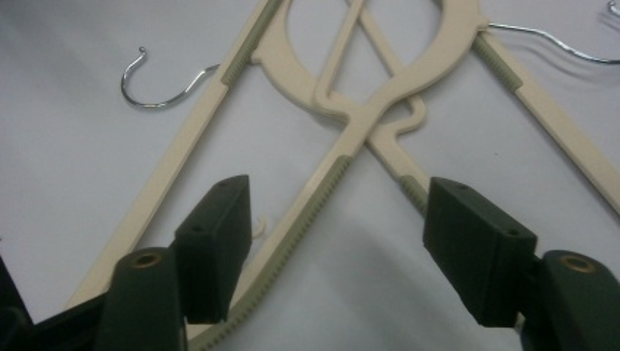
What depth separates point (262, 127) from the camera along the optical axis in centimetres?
16.7

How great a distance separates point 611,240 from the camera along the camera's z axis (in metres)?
0.127

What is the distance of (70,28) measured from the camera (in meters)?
0.219

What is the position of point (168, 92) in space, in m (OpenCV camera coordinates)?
(-0.082, -0.048, 0.184)

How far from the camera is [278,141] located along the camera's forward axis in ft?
0.534

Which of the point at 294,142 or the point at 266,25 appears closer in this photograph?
the point at 294,142

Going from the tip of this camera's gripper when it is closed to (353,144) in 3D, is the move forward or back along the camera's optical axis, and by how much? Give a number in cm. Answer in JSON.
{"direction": "forward", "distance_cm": 3.7}

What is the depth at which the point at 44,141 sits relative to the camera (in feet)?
0.582

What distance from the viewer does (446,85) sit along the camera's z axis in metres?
0.168

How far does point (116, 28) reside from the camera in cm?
21.4

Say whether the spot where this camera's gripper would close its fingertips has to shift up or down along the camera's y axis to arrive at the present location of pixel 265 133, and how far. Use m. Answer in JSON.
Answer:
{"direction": "up", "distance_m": 0.028}

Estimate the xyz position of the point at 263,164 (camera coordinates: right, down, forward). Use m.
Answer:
(-0.022, -0.005, 0.158)

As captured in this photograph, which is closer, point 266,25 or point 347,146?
point 347,146

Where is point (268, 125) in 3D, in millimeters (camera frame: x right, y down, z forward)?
(-22, -27, 168)

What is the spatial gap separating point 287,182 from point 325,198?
0.077 ft

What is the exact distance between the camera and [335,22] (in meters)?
0.196

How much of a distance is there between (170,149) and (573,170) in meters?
0.191

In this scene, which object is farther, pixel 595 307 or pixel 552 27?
pixel 552 27

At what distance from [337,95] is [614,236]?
5.28 inches

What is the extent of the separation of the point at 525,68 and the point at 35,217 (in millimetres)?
263

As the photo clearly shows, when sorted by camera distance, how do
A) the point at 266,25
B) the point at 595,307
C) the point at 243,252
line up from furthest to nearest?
the point at 266,25 → the point at 243,252 → the point at 595,307

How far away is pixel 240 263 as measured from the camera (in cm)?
8.7

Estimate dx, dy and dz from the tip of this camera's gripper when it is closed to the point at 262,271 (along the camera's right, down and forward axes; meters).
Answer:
(-0.027, 0.031, 0.012)

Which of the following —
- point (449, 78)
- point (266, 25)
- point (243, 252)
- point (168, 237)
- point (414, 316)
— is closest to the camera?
point (243, 252)

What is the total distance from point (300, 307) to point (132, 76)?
16.8 cm

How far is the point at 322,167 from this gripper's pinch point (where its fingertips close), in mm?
36

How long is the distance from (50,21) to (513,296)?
0.308m
